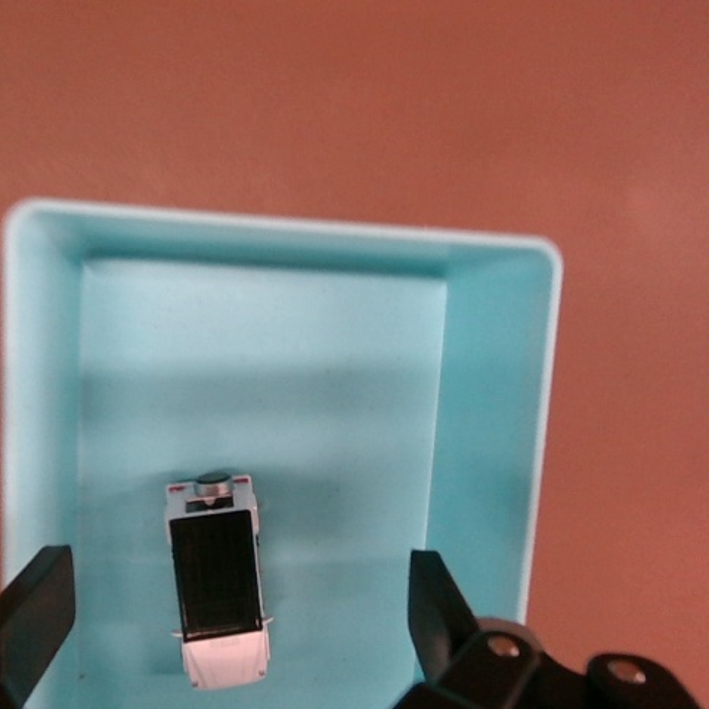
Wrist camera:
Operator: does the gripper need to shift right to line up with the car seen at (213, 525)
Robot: no
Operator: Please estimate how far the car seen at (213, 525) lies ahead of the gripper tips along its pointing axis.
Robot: 13.3 centimetres more.
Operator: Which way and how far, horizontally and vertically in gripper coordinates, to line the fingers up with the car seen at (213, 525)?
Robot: It's 2.5 centimetres to the left and 4.4 centimetres down.
